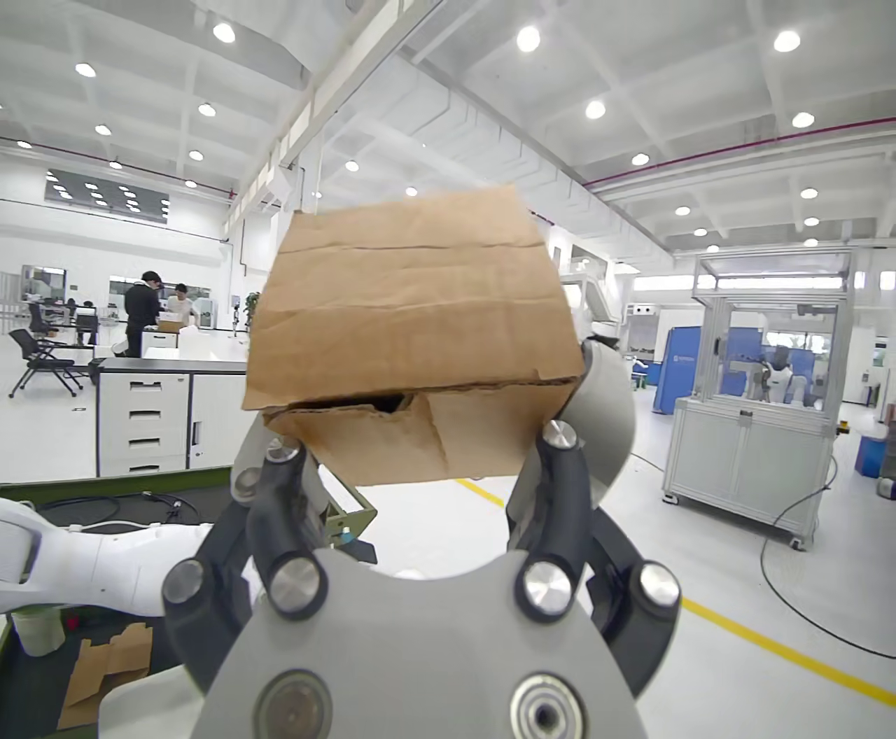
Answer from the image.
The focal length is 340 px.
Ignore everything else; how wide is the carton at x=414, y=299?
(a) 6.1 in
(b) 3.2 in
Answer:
b
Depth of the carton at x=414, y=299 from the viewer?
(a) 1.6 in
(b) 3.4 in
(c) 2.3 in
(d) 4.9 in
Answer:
b
